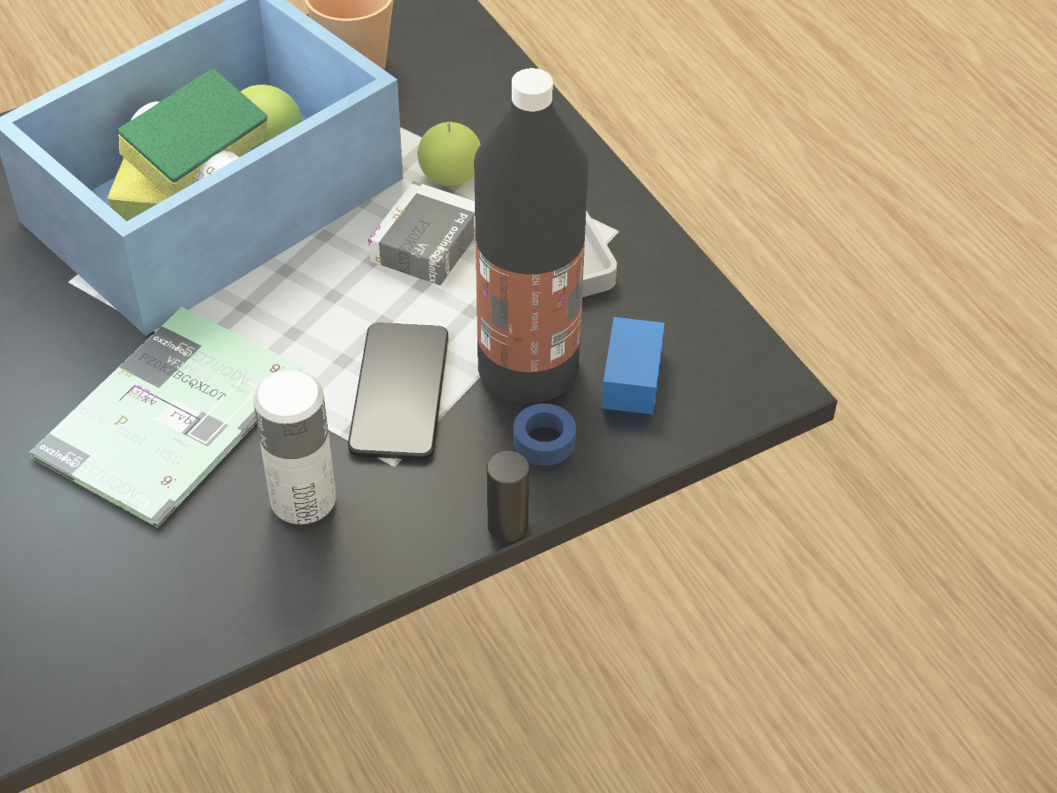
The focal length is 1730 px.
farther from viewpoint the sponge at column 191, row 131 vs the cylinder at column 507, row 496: The sponge
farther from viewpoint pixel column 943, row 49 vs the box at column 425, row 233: Pixel column 943, row 49
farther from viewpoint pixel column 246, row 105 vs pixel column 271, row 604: Pixel column 246, row 105
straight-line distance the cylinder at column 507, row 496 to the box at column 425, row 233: 0.33 metres
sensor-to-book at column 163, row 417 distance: 1.45 metres
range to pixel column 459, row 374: 1.50 metres
